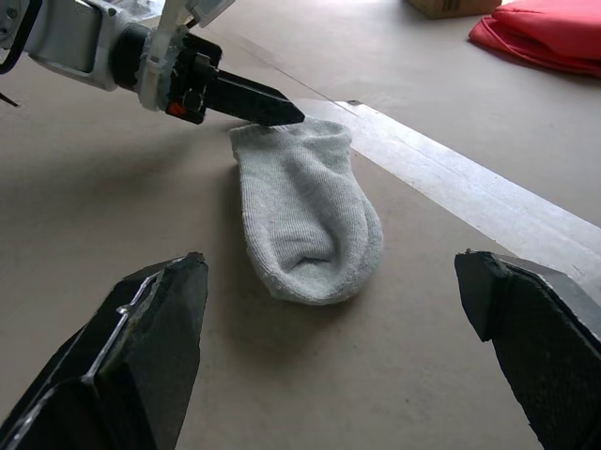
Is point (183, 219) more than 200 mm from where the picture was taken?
yep
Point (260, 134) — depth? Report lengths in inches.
11.2
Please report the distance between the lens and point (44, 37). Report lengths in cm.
24.9
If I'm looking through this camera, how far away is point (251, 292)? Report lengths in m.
0.195
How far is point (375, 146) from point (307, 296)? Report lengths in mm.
156
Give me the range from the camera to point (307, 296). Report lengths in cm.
18.0
